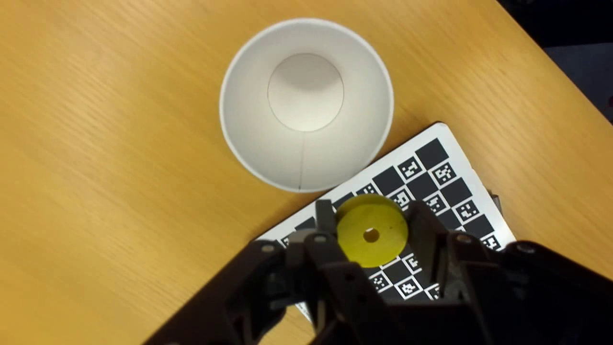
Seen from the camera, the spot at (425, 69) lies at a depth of 279 millimetres.
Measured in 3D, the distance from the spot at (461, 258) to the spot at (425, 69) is 205 millimetres.
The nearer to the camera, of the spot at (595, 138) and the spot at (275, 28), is the spot at (275, 28).
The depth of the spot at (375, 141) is 191 millimetres.
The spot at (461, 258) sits 111 millimetres from the camera.
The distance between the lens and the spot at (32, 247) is 327 millimetres.
